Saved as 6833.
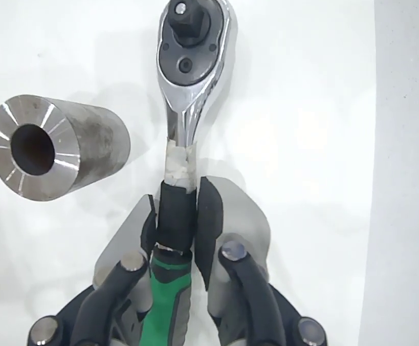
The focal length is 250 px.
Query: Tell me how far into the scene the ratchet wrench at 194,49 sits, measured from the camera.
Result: 8.9 cm
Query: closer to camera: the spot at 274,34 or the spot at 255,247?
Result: the spot at 255,247
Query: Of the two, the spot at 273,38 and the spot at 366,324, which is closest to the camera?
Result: the spot at 273,38
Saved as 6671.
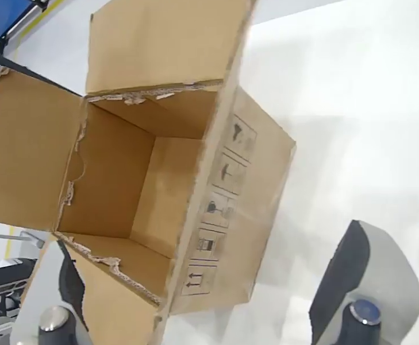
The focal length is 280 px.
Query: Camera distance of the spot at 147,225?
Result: 52.7 cm
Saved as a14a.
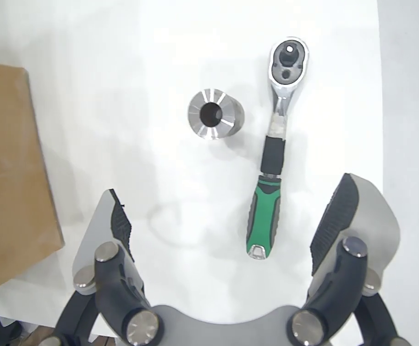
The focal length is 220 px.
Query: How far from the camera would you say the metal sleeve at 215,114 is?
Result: 18.5 cm
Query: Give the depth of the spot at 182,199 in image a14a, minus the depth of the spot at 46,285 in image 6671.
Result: 16.9 cm
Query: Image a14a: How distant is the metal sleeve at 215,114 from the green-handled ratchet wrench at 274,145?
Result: 6.0 cm
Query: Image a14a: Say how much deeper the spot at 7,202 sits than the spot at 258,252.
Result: 3.9 cm
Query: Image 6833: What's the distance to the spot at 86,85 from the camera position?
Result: 13.0 cm
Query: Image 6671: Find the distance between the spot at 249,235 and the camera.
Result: 34.6 cm
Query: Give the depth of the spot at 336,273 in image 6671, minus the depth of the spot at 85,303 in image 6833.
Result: 2.2 cm
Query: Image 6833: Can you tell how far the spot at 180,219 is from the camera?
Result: 11.1 cm
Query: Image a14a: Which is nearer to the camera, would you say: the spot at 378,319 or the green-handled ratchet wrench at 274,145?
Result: the spot at 378,319
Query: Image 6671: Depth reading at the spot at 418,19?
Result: 33.0 cm
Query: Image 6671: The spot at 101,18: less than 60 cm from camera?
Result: yes
